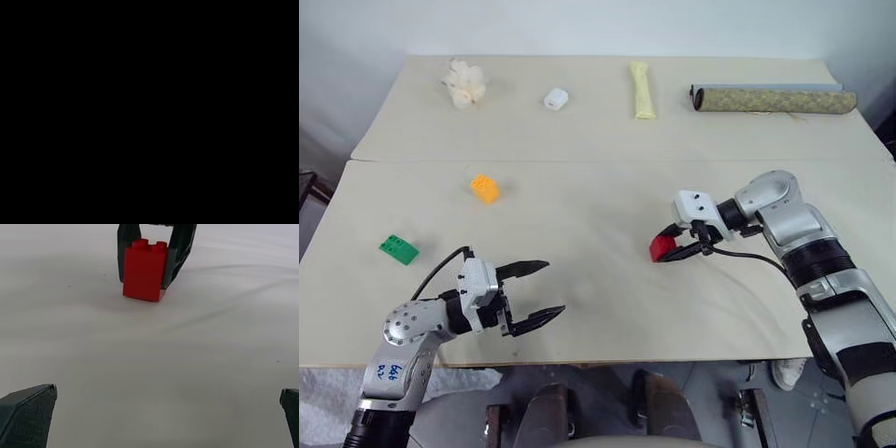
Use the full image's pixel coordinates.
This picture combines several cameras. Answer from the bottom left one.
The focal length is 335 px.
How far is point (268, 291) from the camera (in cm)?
29.3
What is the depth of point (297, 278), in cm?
33.1
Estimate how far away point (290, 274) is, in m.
0.337
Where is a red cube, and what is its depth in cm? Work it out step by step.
Location: (146, 269)
Opposite edges: (124, 266), (164, 273)
Size in the image = √((164 - 124)² + (273 - 266)²) = 41 px
Actual size ≈ 3.0 cm
Depth = focal length × actual size / size in the image = 335 × 3.0 / 41 = 24.5 cm
